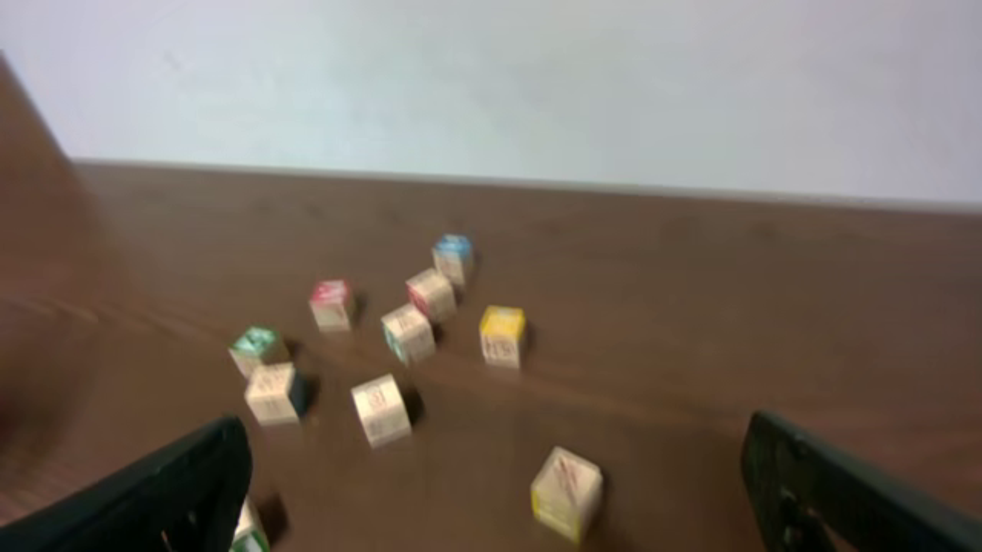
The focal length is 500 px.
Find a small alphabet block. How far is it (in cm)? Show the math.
Location: (568, 485)
Endpoints: (536, 477), (595, 509)
Size in the image = √((595 - 536)² + (509 - 477)²) = 67 px
True size ≈ 3.8 cm
Depth = focal length × true size / size in the image = 500 × 3.8 / 67 = 28.4 cm
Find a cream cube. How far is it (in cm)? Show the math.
Location: (407, 328)
Endpoints: (396, 309), (421, 359)
Size in the image = √((421 - 396)² + (359 - 309)²) = 56 px
True size ≈ 4.5 cm
Depth = focal length × true size / size in the image = 500 × 4.5 / 56 = 40.2 cm
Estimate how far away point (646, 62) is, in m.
0.516
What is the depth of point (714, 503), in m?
0.293
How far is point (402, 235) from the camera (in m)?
0.569
